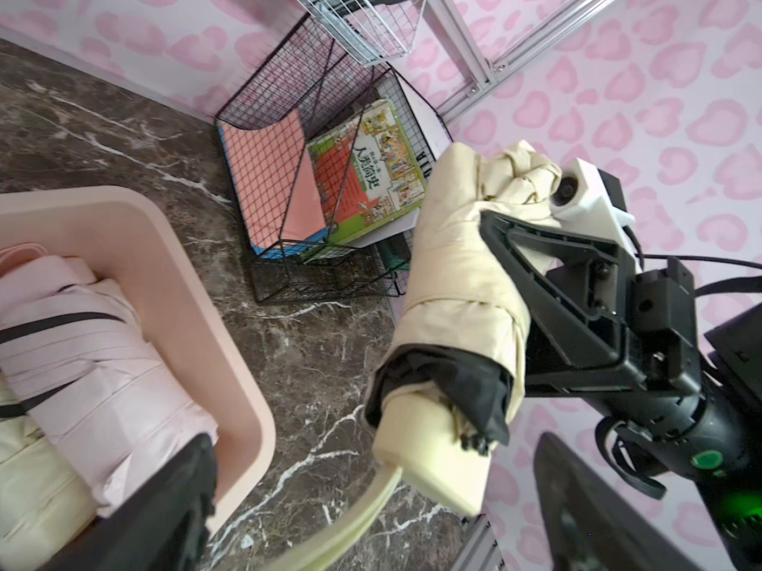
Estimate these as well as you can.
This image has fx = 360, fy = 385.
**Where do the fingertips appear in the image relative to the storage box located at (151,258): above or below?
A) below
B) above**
A) below

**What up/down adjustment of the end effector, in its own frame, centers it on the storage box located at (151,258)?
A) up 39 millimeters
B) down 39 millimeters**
B) down 39 millimeters

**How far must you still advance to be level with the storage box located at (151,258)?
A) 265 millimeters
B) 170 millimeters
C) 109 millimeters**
B) 170 millimeters

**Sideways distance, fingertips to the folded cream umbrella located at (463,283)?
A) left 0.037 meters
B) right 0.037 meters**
B) right 0.037 meters

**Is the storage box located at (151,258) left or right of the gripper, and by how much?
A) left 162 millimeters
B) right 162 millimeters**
A) left 162 millimeters

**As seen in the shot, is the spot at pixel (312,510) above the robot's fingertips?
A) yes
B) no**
B) no

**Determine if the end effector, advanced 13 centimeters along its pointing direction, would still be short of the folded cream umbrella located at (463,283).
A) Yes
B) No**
B) No

